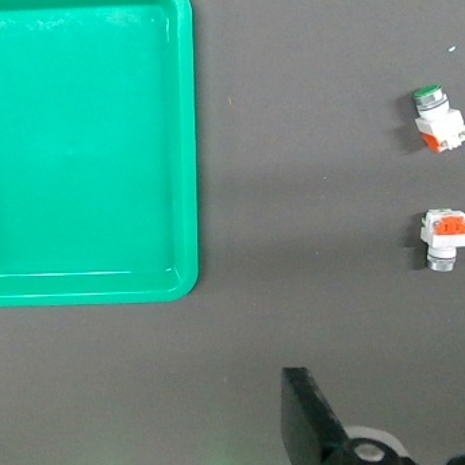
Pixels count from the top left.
Operator: how far is the green tray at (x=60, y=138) off the gripper centerline, left or right? I need it in mm. Just the number. Count right as positive.
Robot: -99
Operator: How much up or down, in end-effector terms, separates the jaws' aim from the green tray? I need it in mm. Just the number. Use signs: + is down.
Robot: -98
Operator: How far ahead of your fingertips is the green tray, counting only the way the gripper faces? I need it in mm. Just the number.
Robot: 394
